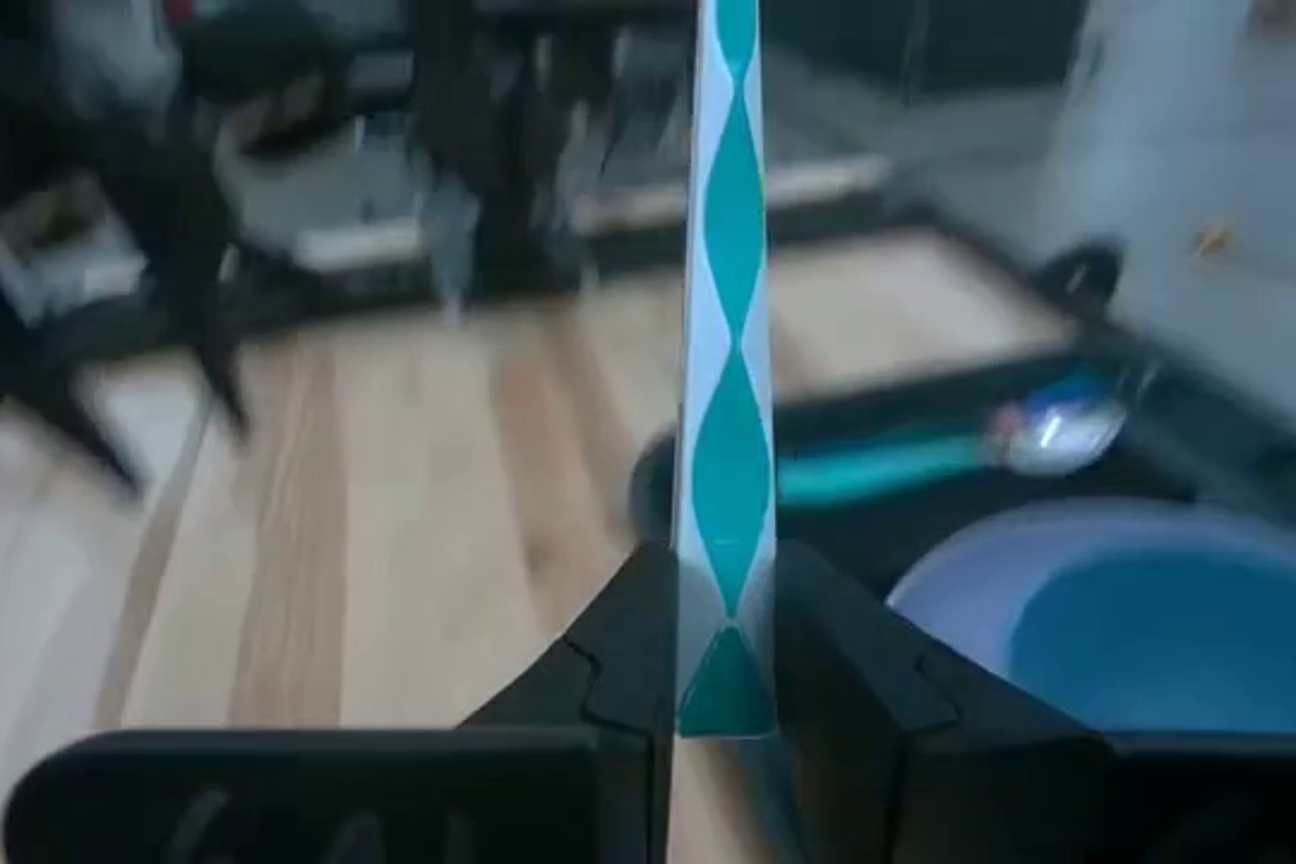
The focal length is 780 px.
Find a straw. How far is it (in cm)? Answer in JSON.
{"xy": [721, 289], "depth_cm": 10.4}
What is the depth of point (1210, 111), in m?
3.645
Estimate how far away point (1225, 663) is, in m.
0.269
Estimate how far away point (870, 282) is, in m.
0.616
